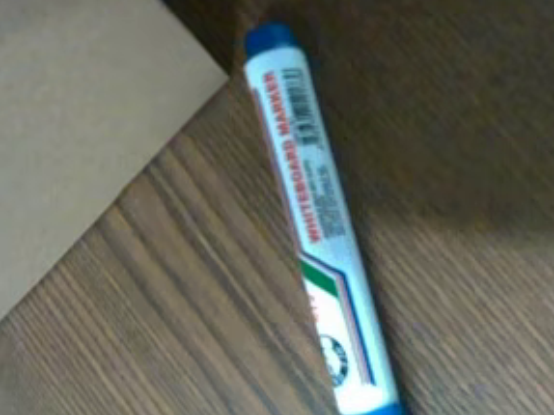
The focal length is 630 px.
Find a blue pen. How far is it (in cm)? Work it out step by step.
Location: (277, 70)
Edge pixels: (310, 304), (368, 289)
Apparent span = sqrt((368 - 310)^2 + (304 - 289)^2) = 60 px
Actual span ≈ 1.5 cm
Distance = focal length * actual span / apparent span = 630 * 1.5 / 60 = 15.8 cm
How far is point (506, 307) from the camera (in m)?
0.160
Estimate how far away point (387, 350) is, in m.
0.163
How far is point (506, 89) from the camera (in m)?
0.165
